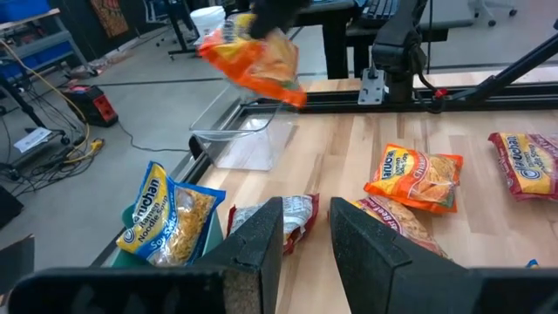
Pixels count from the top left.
1. Suppose the robot picks up the blue-and-yellow noodle packet at 175,206, then the orange packet at 415,180. Which way does its hand move between the picks, left or right?
Right.
2. Taking x as the pixel column, increasing rightward, which object would argmin over x return: the blue-and-yellow noodle packet at 175,206 or the orange packet at 415,180?
The blue-and-yellow noodle packet.
